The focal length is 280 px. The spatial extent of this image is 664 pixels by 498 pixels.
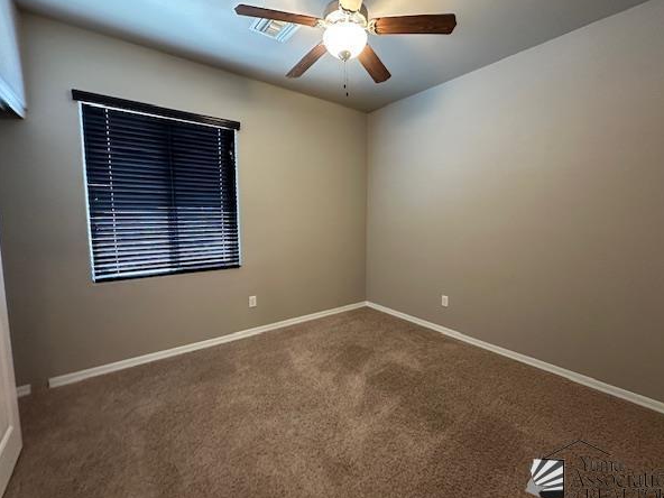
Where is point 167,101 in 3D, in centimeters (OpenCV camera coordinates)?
(-139, -126, 241)

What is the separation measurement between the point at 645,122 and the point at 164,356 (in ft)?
13.0

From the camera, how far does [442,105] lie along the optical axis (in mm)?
2848

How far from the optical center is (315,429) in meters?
1.70

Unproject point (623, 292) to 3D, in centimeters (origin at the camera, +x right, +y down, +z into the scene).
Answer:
(199, 29, 191)

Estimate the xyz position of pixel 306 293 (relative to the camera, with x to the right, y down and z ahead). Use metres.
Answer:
(-0.29, 0.52, 3.41)

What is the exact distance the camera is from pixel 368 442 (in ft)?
5.24

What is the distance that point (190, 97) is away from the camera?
8.23 ft

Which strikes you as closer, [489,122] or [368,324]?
[489,122]

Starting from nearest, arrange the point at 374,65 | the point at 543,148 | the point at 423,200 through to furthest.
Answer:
the point at 374,65 < the point at 543,148 < the point at 423,200

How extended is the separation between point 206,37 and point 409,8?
1.49 metres

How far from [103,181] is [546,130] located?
3.47m

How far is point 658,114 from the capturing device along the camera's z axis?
1.70m

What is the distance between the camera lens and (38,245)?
2047 millimetres

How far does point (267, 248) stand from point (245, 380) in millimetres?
1332

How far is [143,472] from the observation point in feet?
4.71

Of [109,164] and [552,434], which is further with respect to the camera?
[109,164]

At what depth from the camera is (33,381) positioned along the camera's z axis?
82.3 inches

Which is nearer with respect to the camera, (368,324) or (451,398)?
(451,398)

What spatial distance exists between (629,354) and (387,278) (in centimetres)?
219

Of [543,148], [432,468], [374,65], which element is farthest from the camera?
[543,148]

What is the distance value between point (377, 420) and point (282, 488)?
668 millimetres

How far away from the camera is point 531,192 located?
7.53 feet
